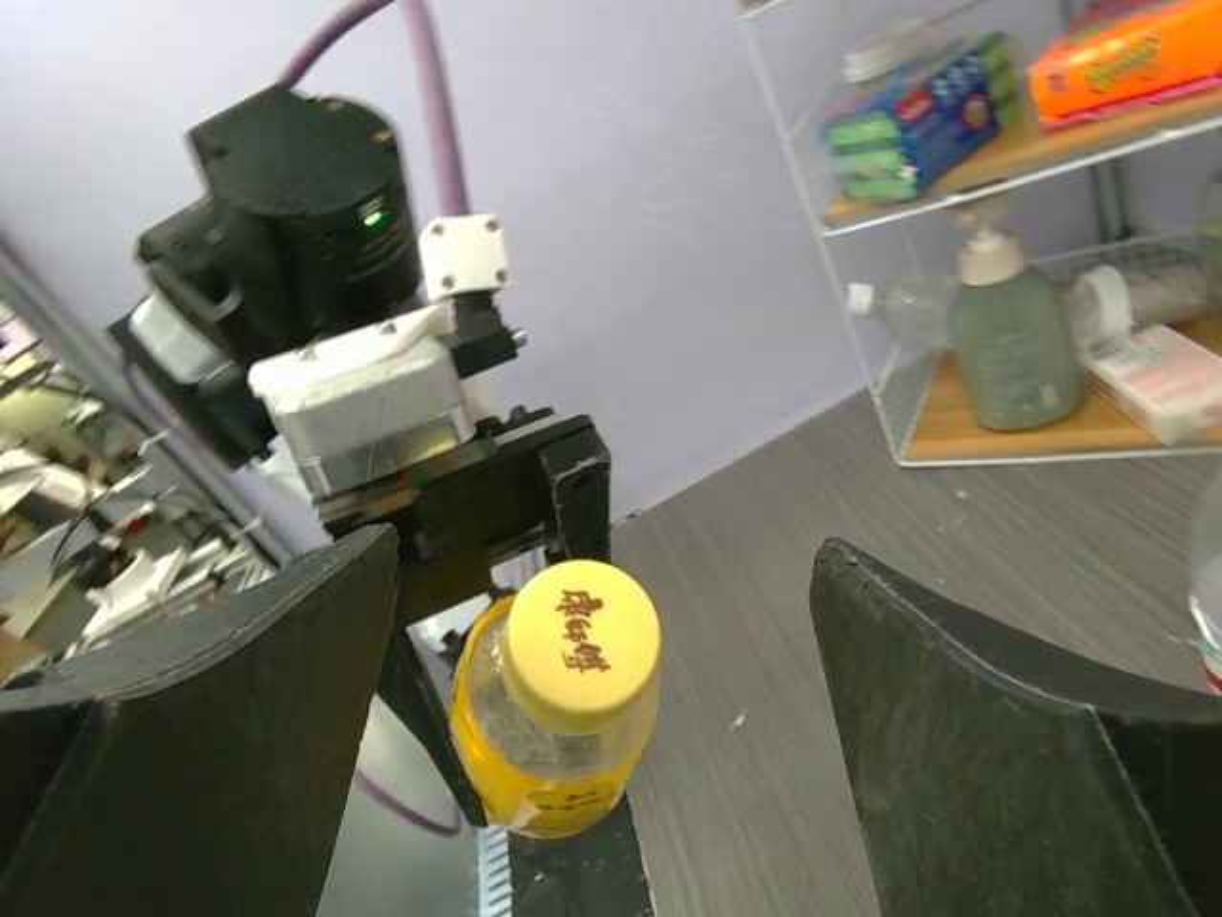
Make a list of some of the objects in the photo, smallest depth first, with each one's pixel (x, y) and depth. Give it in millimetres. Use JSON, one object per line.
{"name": "orange package", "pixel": [1121, 54], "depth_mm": 458}
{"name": "storage shelf", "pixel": [1022, 155], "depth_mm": 490}
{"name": "blue and green box", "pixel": [932, 113], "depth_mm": 505}
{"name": "green soap dispenser bottle", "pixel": [1020, 369], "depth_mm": 593}
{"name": "clear plastic bottle", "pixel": [1106, 302], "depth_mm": 620}
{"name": "clear plastic bottle", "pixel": [915, 308], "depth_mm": 663}
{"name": "storage shelf", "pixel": [946, 430], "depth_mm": 681}

